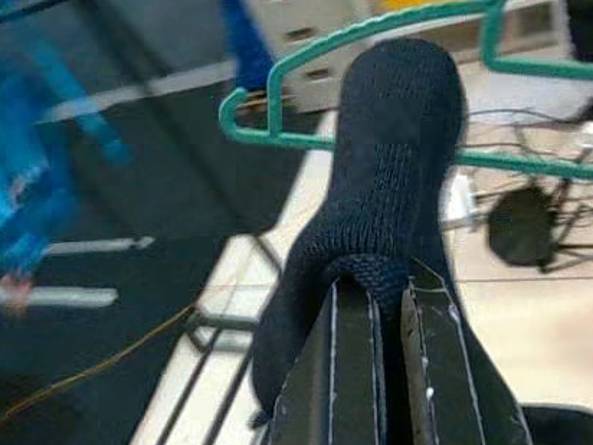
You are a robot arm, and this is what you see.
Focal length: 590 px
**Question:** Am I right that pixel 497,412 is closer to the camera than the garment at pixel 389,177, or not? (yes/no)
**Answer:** yes

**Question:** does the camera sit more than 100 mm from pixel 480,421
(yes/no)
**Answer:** no

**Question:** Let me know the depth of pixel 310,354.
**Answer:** 7.7 cm

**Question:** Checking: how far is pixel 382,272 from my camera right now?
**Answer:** 8.9 cm

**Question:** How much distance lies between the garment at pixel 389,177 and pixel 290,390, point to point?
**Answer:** 5.0 cm

